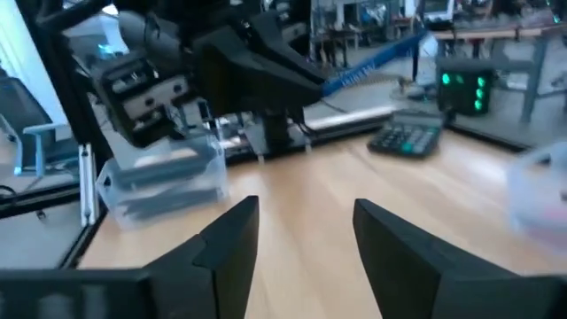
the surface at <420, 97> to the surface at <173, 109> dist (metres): 4.125
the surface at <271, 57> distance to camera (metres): 0.181
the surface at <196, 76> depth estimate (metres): 0.185
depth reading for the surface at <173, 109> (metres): 0.190
